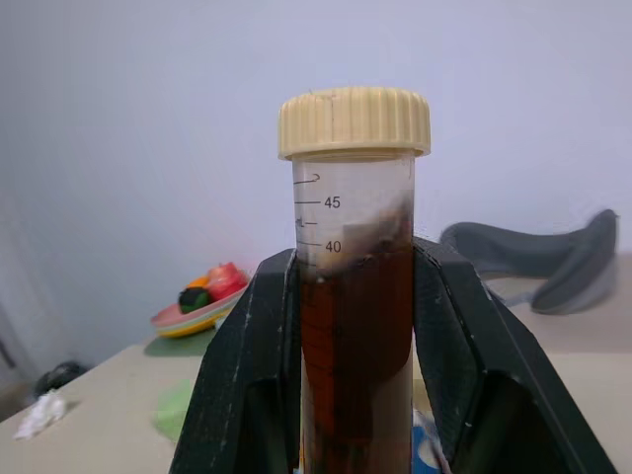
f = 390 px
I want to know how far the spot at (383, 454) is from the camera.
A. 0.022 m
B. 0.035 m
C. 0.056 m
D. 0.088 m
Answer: D. 0.088 m
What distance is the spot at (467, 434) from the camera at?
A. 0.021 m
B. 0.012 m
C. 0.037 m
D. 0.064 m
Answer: D. 0.064 m
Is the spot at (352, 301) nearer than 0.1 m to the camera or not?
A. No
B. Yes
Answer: B. Yes
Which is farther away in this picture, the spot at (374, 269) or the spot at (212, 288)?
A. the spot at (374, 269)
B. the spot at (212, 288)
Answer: B. the spot at (212, 288)
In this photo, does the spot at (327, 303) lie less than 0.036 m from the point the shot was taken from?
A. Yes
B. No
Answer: B. No
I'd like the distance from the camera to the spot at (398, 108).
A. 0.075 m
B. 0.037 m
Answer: A. 0.075 m
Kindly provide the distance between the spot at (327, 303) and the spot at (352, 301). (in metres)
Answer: 0.005 m
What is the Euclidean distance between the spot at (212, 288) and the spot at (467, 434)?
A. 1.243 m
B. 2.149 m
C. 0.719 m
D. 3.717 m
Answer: C. 0.719 m
